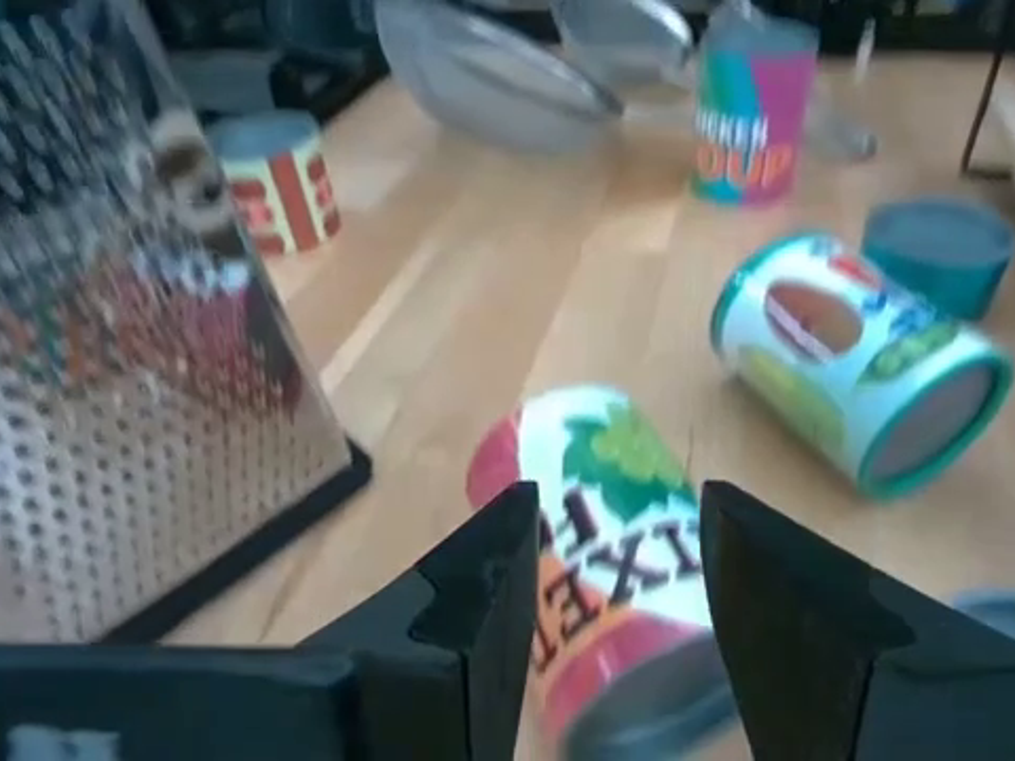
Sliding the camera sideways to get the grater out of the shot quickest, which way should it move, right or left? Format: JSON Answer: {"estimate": "right"}
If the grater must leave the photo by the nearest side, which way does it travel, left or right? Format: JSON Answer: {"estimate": "left"}
